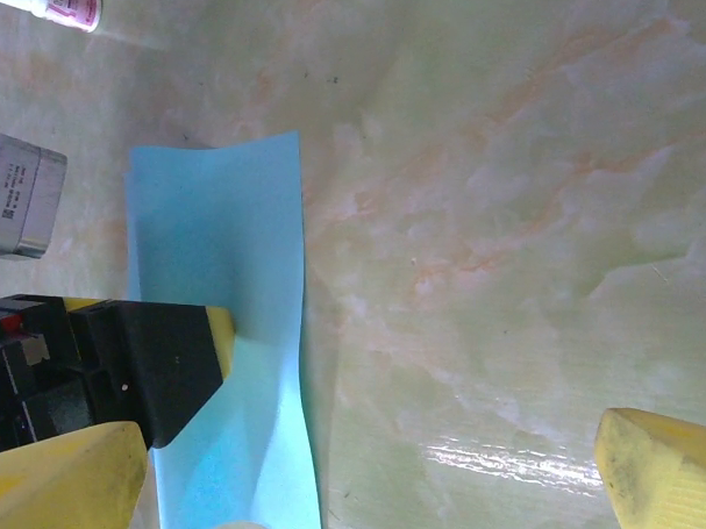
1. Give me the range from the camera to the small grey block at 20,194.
Close to 16.9 cm.
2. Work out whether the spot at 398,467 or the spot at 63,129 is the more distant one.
That's the spot at 63,129.
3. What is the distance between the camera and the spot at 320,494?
Roughly 20.9 cm from the viewpoint.
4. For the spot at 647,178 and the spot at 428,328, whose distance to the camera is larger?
The spot at 428,328 sits farther back.
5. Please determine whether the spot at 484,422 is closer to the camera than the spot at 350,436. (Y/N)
Y
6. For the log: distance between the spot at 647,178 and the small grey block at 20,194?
I'd say 20.9 cm.
